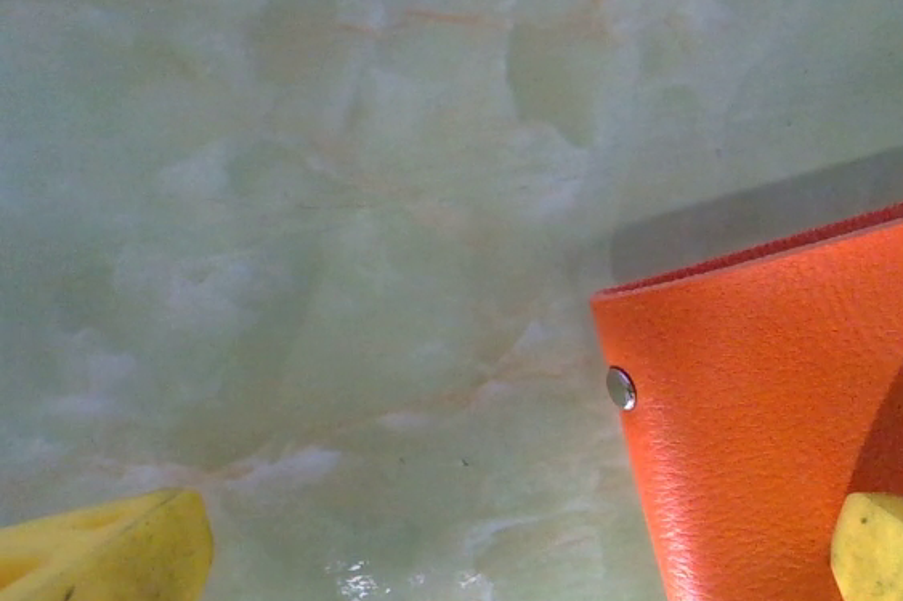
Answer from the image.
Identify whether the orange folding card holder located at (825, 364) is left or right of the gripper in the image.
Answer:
right
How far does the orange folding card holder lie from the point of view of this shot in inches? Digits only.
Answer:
3.5
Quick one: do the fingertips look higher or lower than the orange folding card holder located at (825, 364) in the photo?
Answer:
lower
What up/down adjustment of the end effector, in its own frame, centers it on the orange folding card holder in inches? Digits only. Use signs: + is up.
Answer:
+0.8
